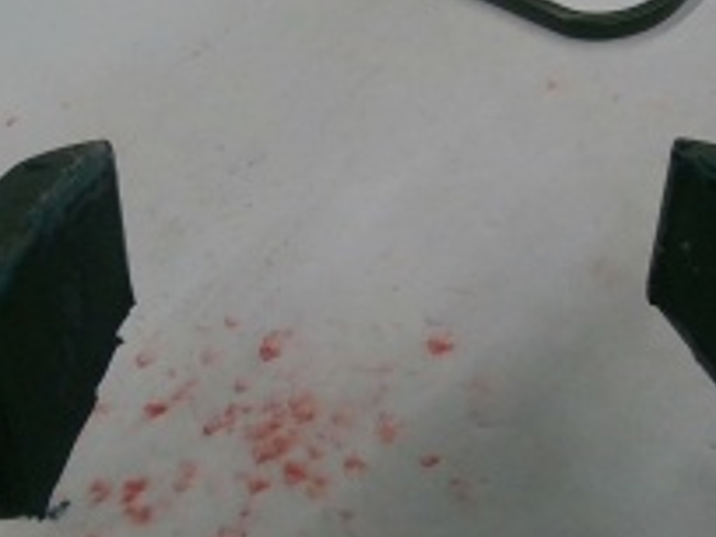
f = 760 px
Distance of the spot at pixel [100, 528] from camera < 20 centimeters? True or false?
true

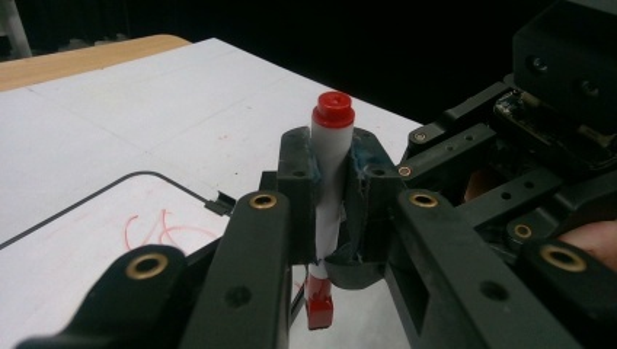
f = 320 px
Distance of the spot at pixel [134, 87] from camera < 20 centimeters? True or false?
false

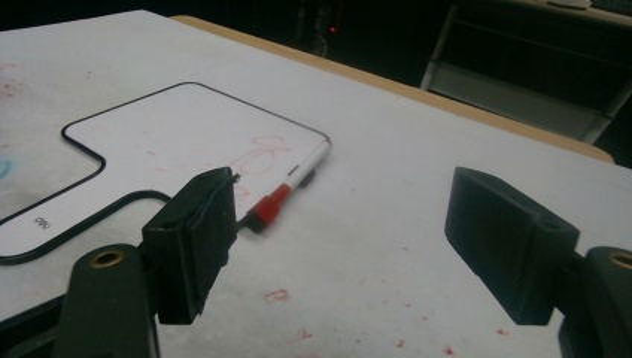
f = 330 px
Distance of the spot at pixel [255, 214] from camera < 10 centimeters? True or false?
false

